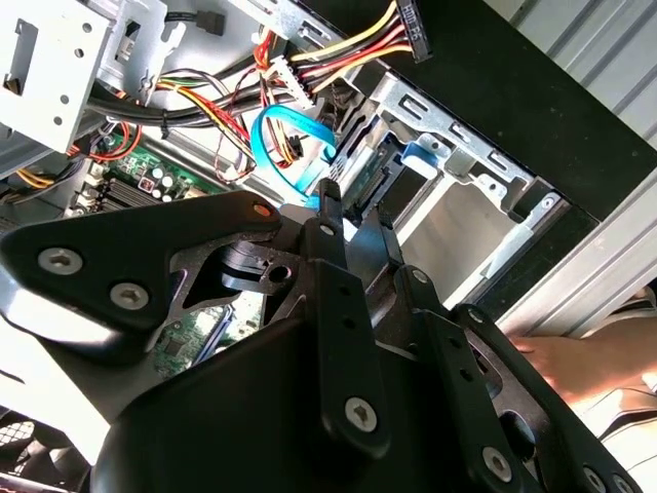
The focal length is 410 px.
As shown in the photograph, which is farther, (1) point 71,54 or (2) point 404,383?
(1) point 71,54

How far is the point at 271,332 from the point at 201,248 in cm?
2.5

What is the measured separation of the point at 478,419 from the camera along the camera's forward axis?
75mm

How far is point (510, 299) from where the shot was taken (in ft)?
0.669

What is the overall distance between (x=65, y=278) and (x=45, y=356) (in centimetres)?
1.3

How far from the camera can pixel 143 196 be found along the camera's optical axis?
0.332 meters

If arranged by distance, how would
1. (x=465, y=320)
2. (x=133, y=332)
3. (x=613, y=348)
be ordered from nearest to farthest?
(x=133, y=332), (x=465, y=320), (x=613, y=348)

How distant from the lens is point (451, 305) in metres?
0.213

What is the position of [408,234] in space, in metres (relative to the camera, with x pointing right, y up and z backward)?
(0.041, 0.005, -0.207)

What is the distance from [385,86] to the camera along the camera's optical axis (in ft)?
0.519

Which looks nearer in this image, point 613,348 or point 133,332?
point 133,332

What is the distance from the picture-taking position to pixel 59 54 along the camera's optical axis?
0.504ft

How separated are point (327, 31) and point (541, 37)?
0.244 meters

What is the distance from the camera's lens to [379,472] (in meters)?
0.064

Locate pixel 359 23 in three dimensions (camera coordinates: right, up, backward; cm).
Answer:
(1.1, 7.8, -14.1)

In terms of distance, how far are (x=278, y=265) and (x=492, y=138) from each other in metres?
0.107

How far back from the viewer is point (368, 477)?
0.204ft
